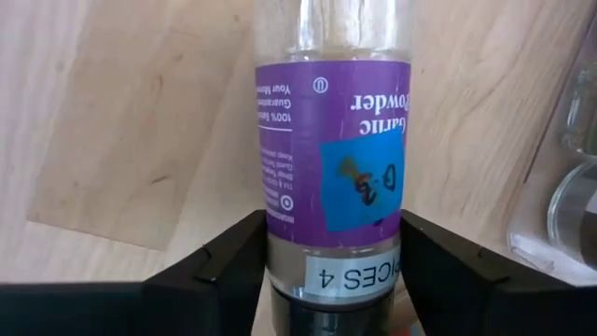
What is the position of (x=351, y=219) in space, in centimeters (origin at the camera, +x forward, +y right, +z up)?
(8.0, 1.3, -1.3)

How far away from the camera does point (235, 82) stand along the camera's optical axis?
0.344ft

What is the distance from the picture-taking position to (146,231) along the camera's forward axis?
109 mm

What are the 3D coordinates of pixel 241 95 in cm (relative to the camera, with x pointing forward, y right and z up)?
(10.6, -2.1, 2.6)

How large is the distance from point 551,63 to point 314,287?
5.62 inches

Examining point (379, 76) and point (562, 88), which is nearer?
point (379, 76)

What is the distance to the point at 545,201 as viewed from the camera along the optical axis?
0.149m

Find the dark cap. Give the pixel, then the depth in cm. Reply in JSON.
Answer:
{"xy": [334, 316], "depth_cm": 8.8}

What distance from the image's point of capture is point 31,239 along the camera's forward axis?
101mm

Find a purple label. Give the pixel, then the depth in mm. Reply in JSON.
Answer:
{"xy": [332, 168], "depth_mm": 77}

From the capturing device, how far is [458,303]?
0.224ft

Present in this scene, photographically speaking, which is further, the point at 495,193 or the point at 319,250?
the point at 495,193

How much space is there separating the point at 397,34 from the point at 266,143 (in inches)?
1.79

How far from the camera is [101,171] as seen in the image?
0.101 meters

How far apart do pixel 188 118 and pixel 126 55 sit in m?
0.027

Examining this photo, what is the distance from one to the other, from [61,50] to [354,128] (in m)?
0.092

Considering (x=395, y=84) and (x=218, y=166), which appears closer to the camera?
(x=395, y=84)

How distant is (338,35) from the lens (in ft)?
0.234

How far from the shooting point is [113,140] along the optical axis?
0.329 ft
